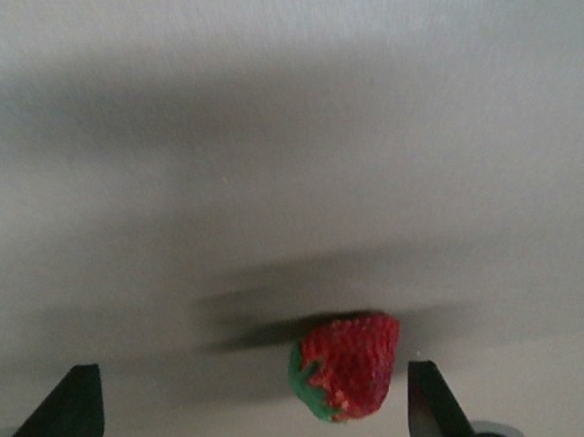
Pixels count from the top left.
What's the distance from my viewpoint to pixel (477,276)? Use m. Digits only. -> 0.174
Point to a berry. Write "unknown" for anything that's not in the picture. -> (347,367)
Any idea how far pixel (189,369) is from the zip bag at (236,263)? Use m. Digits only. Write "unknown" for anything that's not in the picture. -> unknown
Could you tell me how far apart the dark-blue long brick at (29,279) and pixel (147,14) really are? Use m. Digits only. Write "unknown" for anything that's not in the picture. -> unknown
